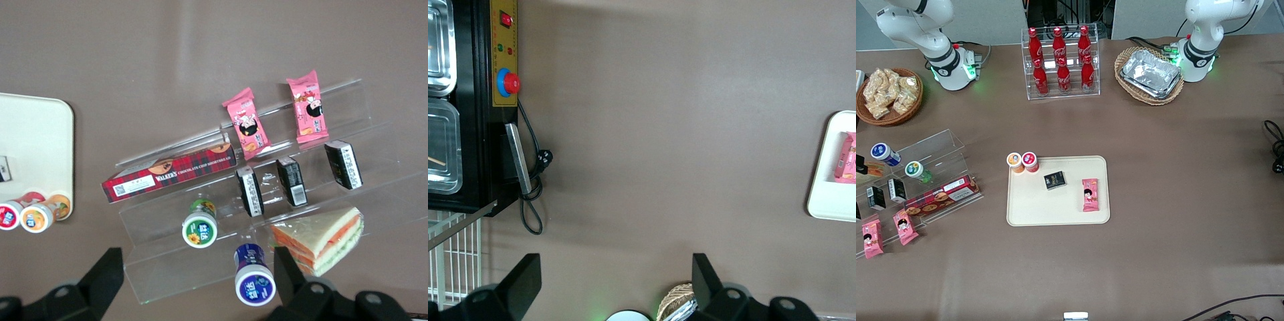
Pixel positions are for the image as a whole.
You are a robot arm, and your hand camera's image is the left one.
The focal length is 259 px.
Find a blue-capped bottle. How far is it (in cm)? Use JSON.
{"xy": [254, 277], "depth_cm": 34.5}
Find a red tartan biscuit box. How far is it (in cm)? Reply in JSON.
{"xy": [168, 175], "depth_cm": 44.7}
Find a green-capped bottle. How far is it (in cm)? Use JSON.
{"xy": [199, 228], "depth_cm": 40.4}
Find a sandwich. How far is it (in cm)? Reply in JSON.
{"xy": [321, 238], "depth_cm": 33.0}
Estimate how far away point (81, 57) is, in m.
0.52
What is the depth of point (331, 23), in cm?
50.0
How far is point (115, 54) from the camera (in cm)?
51.7
